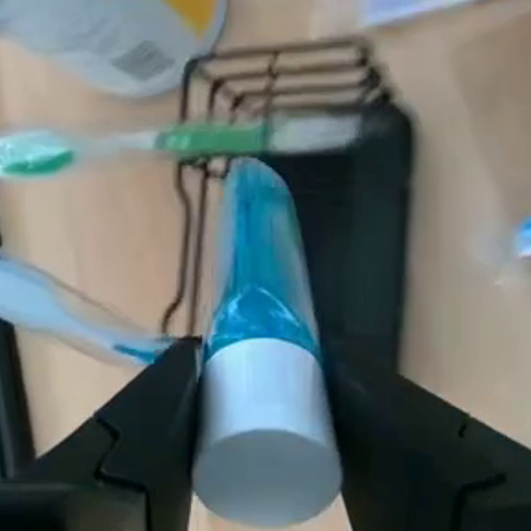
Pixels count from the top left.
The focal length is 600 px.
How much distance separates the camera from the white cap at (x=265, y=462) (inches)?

I'd say 3.4 inches.

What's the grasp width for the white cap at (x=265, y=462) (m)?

I'd estimate 0.019 meters.

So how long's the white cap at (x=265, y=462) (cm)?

It comes to about 2.9 centimeters.

